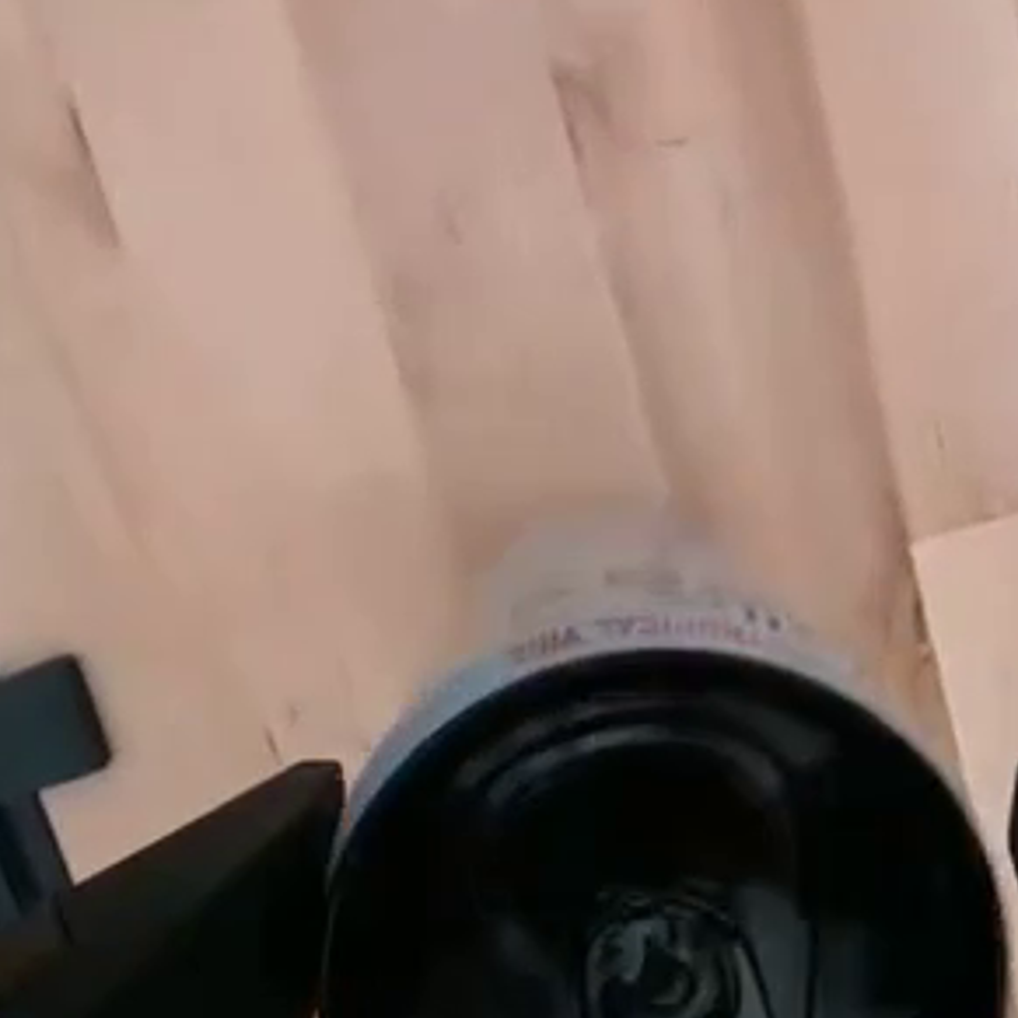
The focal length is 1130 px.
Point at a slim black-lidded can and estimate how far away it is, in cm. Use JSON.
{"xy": [669, 960], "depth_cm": 8.9}
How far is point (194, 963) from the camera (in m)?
0.07
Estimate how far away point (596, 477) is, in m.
0.23
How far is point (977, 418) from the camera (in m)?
0.23
